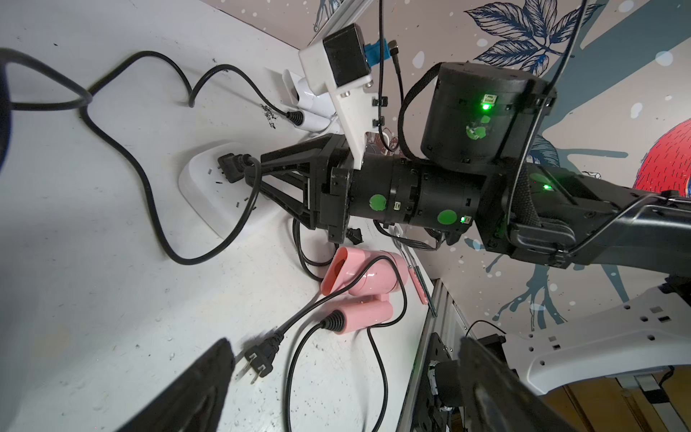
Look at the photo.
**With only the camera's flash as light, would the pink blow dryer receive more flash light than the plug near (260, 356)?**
no

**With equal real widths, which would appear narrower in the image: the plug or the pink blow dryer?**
the pink blow dryer

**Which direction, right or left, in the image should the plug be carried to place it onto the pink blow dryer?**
right

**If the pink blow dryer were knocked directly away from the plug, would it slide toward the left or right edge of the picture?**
right

